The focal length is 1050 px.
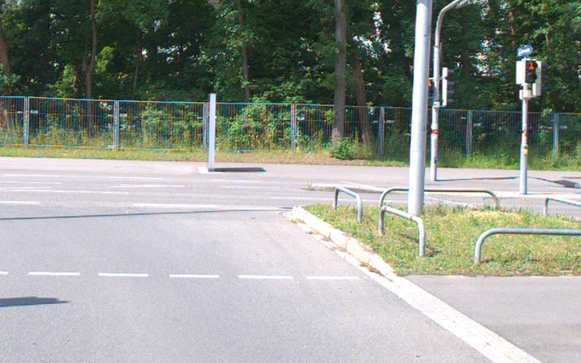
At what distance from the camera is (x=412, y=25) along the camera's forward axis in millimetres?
42413

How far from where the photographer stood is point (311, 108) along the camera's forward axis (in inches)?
1677

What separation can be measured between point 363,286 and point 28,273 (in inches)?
128

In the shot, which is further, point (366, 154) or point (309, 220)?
point (366, 154)

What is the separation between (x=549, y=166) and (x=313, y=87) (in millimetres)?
9730

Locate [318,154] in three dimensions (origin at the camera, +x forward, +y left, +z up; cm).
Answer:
(4070, -106, 101)

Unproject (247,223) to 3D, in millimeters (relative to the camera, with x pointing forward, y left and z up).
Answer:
(15029, 618, -570)

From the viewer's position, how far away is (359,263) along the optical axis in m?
11.6

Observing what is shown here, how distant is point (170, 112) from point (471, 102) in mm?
12331

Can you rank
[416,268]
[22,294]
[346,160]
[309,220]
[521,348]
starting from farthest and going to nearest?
[346,160]
[309,220]
[416,268]
[22,294]
[521,348]

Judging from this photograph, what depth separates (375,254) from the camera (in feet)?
38.0

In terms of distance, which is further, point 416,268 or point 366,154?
point 366,154

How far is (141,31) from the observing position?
148ft

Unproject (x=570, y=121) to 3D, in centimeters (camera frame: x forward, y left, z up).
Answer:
(4458, -1149, 240)

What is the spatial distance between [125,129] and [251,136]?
5.12 m

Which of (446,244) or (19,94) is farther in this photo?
(19,94)

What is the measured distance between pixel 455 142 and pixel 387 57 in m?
4.45

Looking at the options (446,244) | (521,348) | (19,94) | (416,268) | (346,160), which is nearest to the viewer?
(521,348)

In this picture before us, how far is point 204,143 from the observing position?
41392 millimetres

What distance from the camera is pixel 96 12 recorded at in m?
48.5

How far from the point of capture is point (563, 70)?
54336mm

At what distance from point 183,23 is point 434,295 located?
37.5 meters

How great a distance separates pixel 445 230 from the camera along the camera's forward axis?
13.9 m
